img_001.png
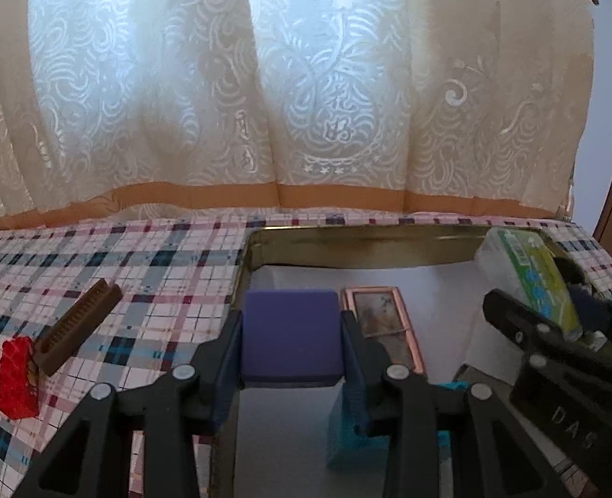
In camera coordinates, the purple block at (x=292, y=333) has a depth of 10 cm.
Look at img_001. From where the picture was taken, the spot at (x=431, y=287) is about 22 cm away.
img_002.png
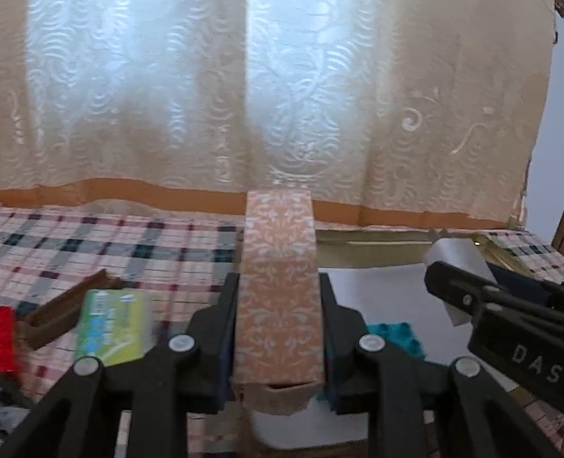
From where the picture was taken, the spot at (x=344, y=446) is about 11 cm away.
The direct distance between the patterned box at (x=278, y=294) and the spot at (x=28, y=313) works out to 21 cm.
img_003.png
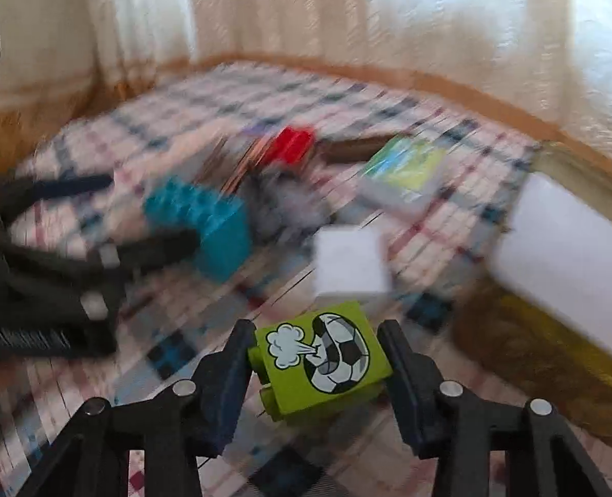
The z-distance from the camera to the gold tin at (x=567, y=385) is 9 cm.
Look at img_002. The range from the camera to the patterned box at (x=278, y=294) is 10 cm.
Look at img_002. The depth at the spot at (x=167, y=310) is 24 cm.
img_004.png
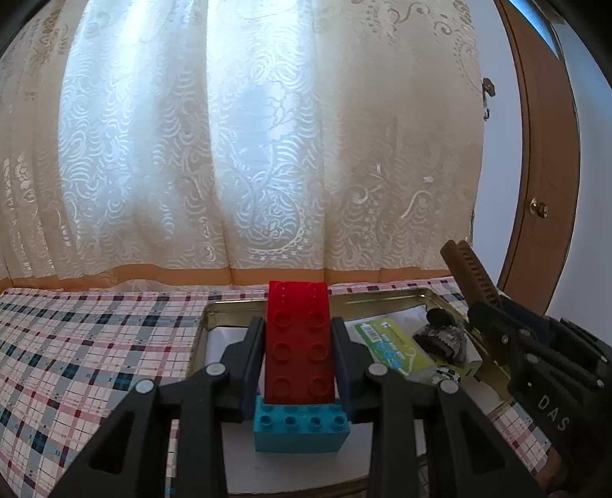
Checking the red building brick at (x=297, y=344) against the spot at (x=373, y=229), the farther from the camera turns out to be the spot at (x=373, y=229).
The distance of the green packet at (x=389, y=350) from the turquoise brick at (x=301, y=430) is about 10 cm.
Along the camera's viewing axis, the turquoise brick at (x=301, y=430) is 12 cm out.
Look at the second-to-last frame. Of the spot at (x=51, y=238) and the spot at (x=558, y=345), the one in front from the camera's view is the spot at (x=558, y=345).
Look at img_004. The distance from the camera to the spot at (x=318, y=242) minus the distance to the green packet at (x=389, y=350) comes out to 18 cm.
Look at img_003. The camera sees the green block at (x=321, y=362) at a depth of 9 cm.
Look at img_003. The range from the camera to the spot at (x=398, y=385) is 9 cm.
